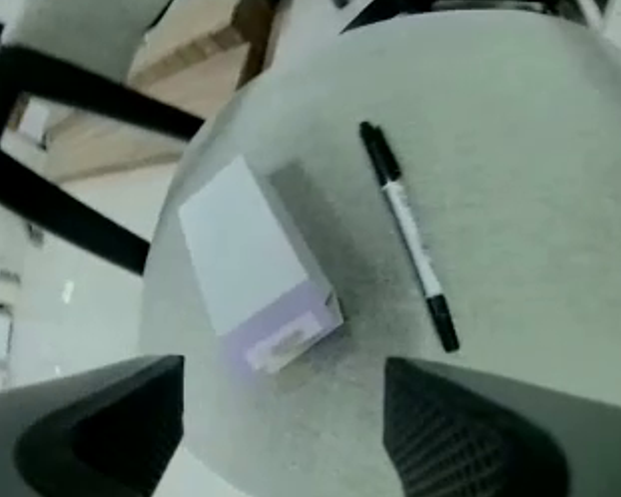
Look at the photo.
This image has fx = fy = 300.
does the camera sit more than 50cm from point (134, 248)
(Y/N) N
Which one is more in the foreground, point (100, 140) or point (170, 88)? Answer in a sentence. Of the two, point (100, 140) and point (170, 88), the one nearest the camera is point (170, 88).
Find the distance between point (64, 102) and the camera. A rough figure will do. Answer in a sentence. Measured from the camera, point (64, 102) is 19cm away.
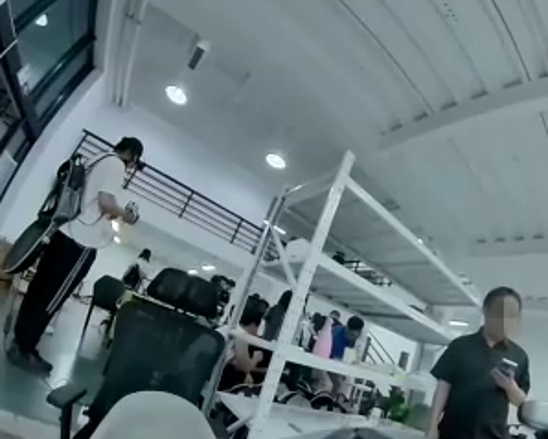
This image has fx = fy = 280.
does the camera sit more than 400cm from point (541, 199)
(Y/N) N
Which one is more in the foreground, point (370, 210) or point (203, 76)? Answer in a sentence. Of the two, point (370, 210) and point (203, 76), the one nearest the camera is point (370, 210).
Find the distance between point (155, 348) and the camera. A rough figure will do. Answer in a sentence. Measured from the camera, point (155, 348) is 114cm away.
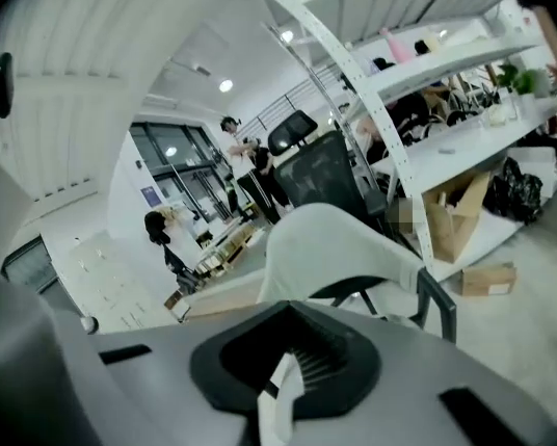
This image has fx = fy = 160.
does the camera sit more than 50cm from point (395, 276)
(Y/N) N
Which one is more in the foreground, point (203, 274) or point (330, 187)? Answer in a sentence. Of the two, point (203, 274) and point (330, 187), the one nearest the camera is point (330, 187).
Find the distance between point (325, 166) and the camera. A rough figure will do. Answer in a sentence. Measured from the camera, point (325, 166) is 84cm away.
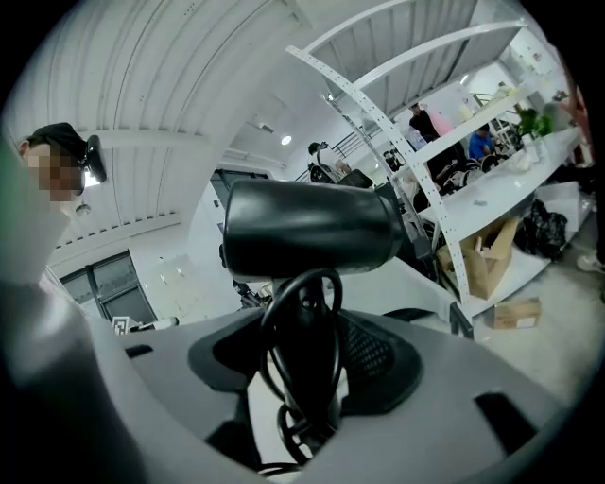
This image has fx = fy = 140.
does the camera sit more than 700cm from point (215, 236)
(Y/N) N
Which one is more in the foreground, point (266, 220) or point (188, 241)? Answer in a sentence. Of the two, point (266, 220) and point (188, 241), the one nearest the camera is point (266, 220).
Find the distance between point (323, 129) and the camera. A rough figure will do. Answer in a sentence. Measured from the camera, point (323, 129) is 548cm away.
